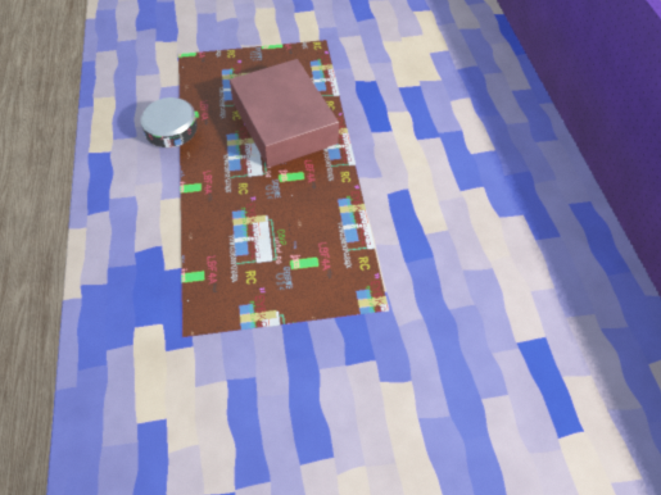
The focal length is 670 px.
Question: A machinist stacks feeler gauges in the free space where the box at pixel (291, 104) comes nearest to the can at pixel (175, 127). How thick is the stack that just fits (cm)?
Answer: 7.0

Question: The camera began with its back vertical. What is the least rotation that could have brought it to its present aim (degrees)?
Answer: 56

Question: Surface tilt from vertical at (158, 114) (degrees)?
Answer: 90

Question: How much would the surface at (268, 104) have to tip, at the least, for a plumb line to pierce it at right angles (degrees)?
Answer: 0

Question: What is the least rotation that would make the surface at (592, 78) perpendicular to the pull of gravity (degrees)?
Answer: 90

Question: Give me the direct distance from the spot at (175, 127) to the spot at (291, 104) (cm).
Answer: 18.4

